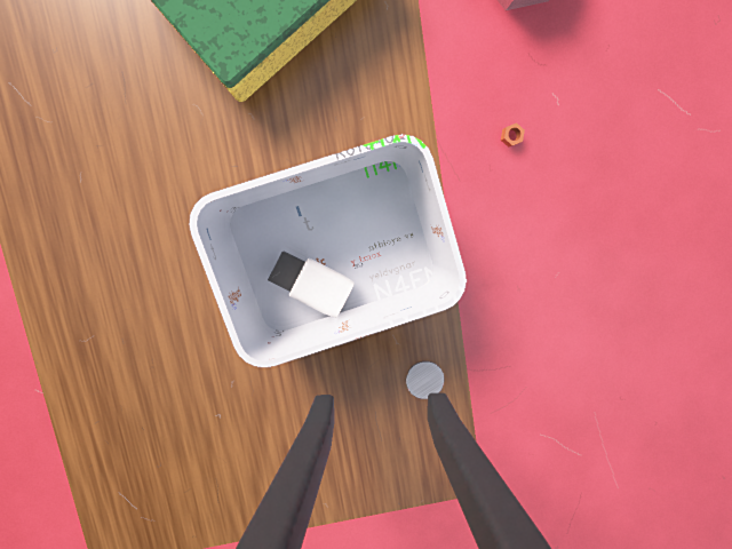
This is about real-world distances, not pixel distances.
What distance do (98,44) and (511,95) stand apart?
0.20 m

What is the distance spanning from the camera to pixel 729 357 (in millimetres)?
225

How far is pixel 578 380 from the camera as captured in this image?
22.0 centimetres

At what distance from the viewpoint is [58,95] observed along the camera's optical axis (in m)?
0.18

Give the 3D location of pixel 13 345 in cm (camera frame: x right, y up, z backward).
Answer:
(-17.9, -3.6, -19.8)

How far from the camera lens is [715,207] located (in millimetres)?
213

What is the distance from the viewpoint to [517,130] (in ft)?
0.65

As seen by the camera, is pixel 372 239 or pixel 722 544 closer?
pixel 372 239

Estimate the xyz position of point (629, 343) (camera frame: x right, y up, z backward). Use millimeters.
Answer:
(148, -39, -220)

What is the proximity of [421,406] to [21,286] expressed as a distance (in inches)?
8.42

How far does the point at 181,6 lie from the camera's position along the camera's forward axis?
0.16 metres

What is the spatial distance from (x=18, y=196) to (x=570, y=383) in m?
0.30

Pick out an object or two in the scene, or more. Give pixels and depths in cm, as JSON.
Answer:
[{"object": "nut", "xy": [516, 130], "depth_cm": 19.9}, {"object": "plug", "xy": [311, 283], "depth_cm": 18.7}, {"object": "coin", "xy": [424, 379], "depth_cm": 21.2}, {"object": "tray", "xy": [340, 231], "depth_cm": 19.8}]

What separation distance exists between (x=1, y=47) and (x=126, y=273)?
116 mm

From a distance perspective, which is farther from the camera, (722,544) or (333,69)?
(722,544)

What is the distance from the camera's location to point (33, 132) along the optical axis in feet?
0.61

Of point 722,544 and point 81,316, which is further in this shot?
point 722,544

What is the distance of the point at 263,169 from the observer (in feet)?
0.64
